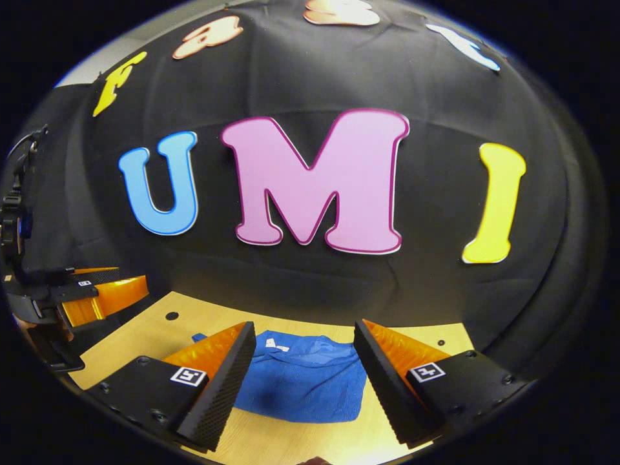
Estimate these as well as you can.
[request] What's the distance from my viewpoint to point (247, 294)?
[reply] 22.8 inches
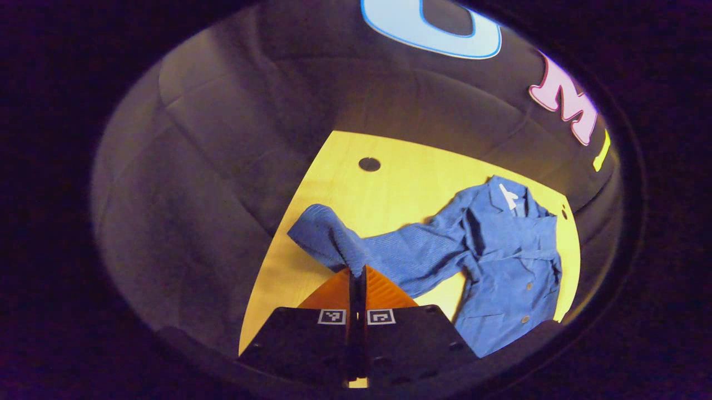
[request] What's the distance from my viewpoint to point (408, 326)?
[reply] 2.3 inches
